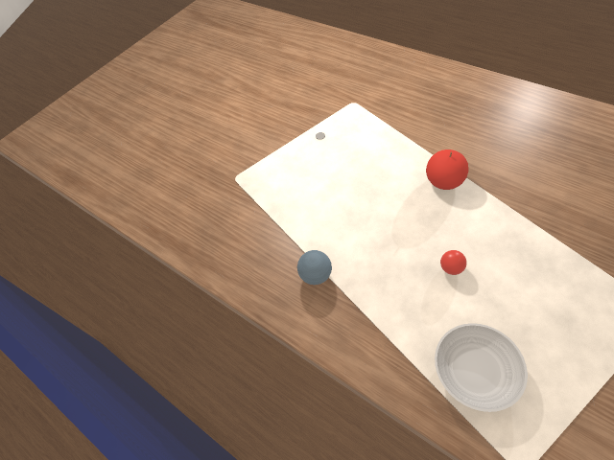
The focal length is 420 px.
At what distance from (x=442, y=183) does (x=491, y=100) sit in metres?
0.292

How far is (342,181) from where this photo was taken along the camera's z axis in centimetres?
80.3

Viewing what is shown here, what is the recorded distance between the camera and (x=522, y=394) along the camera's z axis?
539 millimetres

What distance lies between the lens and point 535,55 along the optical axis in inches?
88.19

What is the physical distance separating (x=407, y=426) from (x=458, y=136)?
55.1 centimetres

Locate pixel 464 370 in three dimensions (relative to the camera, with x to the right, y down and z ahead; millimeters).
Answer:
(218, 194, 583)

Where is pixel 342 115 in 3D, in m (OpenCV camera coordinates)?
(0.077, -0.246, 0.906)

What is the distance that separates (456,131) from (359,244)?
0.332m

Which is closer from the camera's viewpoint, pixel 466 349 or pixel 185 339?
pixel 466 349

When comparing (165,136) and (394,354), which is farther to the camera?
(165,136)

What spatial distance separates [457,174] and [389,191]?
4.82 inches

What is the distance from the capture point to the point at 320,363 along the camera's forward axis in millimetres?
616

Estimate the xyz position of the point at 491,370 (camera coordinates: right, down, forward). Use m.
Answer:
(0.253, 0.193, 0.580)

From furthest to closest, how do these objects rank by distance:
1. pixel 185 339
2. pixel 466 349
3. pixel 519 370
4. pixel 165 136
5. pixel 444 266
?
pixel 185 339, pixel 165 136, pixel 444 266, pixel 466 349, pixel 519 370

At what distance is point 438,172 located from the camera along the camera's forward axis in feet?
2.373

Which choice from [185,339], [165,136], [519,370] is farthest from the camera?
[185,339]

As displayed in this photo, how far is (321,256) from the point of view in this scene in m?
0.656

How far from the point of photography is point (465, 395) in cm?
56.1

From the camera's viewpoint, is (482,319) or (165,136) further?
(165,136)

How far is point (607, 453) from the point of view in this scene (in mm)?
517

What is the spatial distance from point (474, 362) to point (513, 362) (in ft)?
0.163

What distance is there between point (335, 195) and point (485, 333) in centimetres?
34.6

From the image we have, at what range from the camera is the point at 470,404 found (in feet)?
1.773
